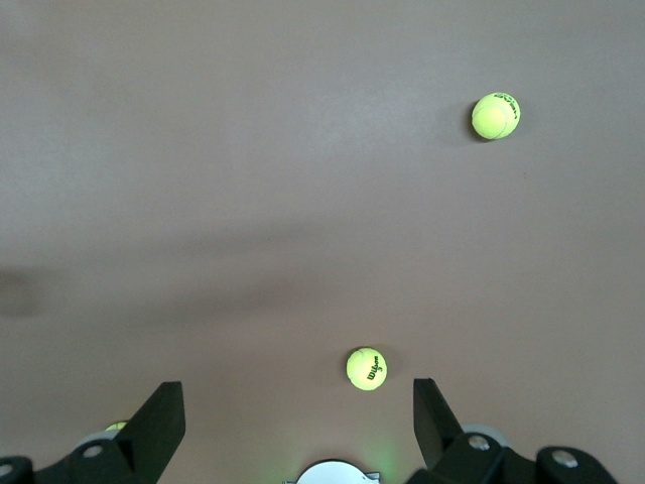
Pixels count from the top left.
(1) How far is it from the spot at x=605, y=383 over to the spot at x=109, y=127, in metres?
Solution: Approximately 0.969 metres
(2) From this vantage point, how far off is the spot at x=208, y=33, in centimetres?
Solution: Approximately 58.1 centimetres
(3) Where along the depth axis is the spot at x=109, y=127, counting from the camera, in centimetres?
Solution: Approximately 60.8 centimetres
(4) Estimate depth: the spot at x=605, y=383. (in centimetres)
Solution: Approximately 71.3 centimetres
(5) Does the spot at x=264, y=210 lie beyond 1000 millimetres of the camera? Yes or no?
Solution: No
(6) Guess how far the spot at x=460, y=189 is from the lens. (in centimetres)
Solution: Approximately 63.6 centimetres
